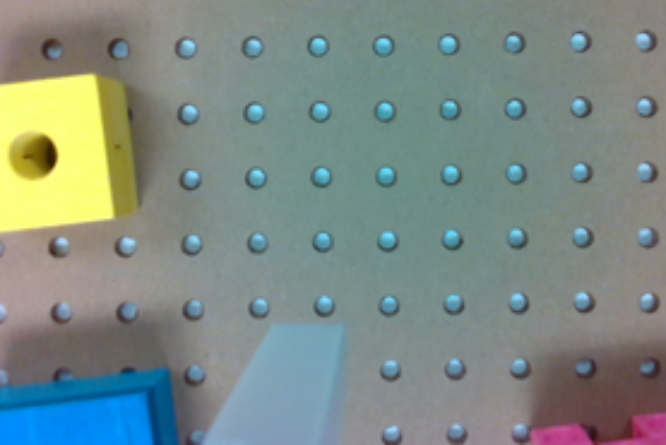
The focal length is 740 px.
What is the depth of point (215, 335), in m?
0.278
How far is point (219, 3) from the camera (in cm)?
27.5
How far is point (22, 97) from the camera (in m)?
0.243
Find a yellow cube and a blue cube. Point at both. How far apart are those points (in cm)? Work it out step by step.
Yellow cube: at (56, 152), depth: about 26.9 cm
Blue cube: at (82, 412), depth: about 24.9 cm
Gap across the image: about 8.9 cm
Depth gap = 26.9 - 24.9 = 2.0 cm
Straight-line distance = sqrt(gap across the image^2 + depth gap^2) = sqrt(8.9^2 + 2.0^2) = 9.1 cm
